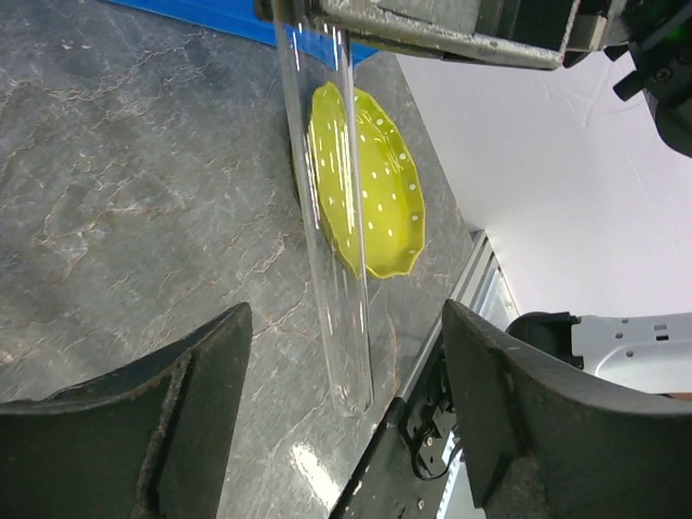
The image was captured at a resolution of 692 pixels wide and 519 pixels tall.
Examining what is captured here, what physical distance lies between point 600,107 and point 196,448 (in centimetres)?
61.7

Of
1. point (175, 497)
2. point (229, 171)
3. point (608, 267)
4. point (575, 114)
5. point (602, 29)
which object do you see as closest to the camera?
point (175, 497)

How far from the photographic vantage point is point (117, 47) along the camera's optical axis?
0.25 m

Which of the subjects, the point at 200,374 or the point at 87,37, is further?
the point at 87,37

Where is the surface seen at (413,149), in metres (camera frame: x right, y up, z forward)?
(0.080, 0.145, 0.552)

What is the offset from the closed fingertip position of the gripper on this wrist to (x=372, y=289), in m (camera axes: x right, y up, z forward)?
(0.021, -0.009, 0.260)

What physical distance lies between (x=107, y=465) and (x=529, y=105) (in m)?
0.63

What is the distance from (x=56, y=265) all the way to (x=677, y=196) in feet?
2.22

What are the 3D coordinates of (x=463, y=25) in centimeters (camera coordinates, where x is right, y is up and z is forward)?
(3.0, 6.3, 11.2)

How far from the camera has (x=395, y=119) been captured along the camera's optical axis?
1.729ft

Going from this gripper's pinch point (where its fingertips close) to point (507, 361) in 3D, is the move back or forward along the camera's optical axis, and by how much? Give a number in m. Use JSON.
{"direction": "back", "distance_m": 0.057}

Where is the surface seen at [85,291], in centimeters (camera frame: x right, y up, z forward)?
(-13.4, -1.5, 21.1)

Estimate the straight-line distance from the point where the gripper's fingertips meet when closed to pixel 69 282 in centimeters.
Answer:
14.8

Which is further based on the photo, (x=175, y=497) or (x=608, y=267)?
(x=608, y=267)

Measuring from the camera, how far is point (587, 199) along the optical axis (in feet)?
1.98

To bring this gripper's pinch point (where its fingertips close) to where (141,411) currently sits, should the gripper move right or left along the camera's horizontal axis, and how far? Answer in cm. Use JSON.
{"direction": "left", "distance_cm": 3.5}

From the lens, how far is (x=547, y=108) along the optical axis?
0.57m

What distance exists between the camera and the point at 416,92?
610 mm

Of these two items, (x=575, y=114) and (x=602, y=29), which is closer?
(x=602, y=29)

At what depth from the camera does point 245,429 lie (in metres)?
0.27

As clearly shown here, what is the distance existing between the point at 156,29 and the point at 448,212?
0.43 metres

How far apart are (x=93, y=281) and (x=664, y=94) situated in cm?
28.5

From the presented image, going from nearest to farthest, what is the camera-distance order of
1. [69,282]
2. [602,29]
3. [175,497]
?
[175,497] → [602,29] → [69,282]

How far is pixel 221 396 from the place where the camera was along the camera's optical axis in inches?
4.56

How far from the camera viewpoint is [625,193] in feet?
1.89

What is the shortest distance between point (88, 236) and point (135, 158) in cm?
5.7

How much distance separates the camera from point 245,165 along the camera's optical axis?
315mm
